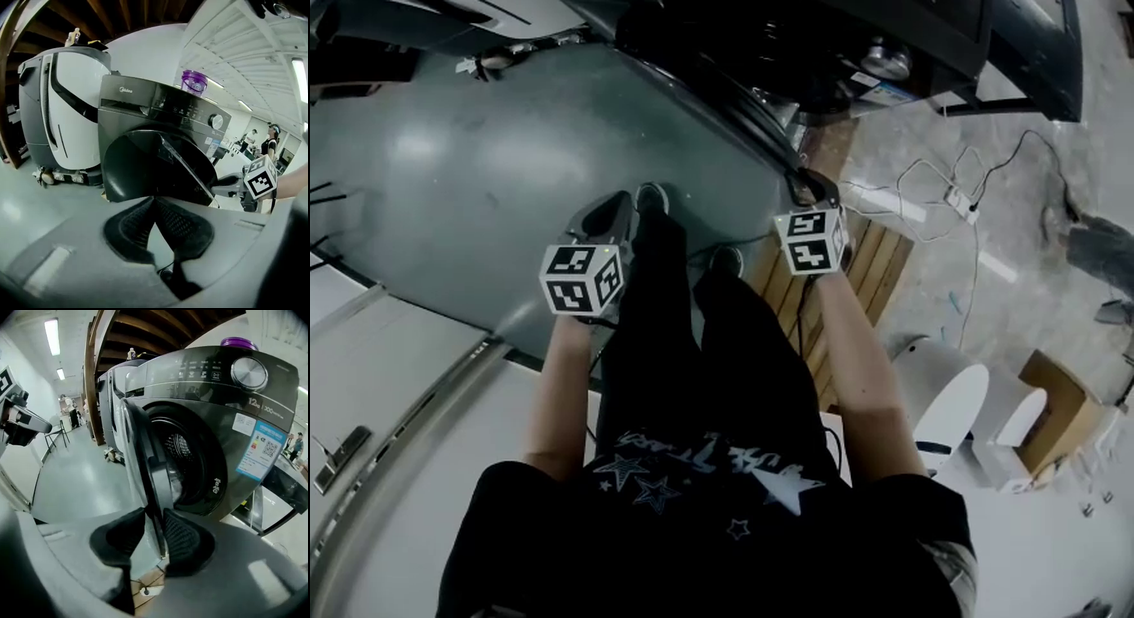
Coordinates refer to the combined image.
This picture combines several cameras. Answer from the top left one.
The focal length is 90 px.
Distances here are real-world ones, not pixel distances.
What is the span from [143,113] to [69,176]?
2.790 feet

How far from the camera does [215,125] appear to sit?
340 mm

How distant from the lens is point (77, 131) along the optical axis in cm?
45.6

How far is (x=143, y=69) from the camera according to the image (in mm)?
1223

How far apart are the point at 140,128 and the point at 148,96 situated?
12.4 centimetres

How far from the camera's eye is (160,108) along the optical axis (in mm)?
308

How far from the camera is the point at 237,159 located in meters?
2.027

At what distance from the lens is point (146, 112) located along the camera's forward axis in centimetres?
31.6

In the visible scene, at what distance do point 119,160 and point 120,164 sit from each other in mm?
23

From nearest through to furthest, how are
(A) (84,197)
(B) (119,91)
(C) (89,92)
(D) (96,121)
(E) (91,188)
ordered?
1. (B) (119,91)
2. (C) (89,92)
3. (D) (96,121)
4. (A) (84,197)
5. (E) (91,188)

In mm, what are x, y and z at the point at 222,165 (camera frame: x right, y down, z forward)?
(2136, 367, 2424)

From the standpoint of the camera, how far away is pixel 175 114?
1.053 ft

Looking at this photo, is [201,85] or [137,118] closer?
[137,118]

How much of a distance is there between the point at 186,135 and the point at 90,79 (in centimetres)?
60.5

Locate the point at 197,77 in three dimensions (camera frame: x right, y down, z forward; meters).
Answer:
(0.243, -0.431, 0.393)

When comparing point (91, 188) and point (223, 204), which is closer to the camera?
point (91, 188)

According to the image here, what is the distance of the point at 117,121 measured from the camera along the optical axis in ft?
1.082

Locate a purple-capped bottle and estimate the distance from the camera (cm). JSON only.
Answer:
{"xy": [194, 81], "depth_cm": 41.1}
